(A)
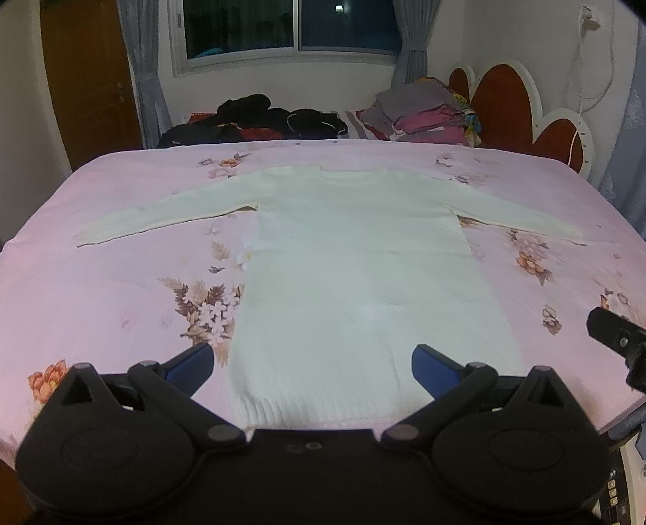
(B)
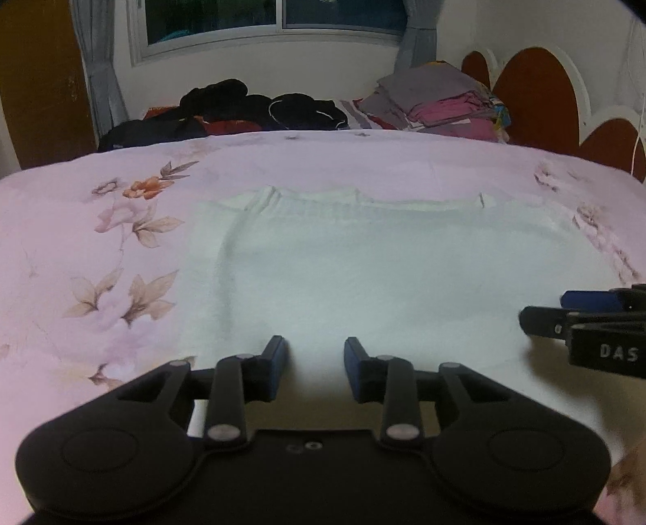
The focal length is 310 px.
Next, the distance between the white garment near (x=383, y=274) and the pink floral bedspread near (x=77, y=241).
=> approximately 0.282 m
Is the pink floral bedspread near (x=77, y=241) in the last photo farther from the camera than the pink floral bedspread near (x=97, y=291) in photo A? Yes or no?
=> no
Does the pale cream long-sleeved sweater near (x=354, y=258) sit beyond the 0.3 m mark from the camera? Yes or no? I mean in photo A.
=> yes
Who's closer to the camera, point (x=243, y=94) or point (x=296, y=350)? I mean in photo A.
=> point (x=296, y=350)
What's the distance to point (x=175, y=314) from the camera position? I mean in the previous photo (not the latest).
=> approximately 0.362 m
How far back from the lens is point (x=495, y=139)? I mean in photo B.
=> approximately 1.135 m
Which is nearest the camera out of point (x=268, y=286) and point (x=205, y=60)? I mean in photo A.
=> point (x=268, y=286)
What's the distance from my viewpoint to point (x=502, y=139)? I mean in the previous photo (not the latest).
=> approximately 1.399 m
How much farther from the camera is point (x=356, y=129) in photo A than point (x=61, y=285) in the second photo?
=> 1.511 m
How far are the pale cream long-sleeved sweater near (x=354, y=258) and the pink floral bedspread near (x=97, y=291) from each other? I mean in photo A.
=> approximately 0.410 m
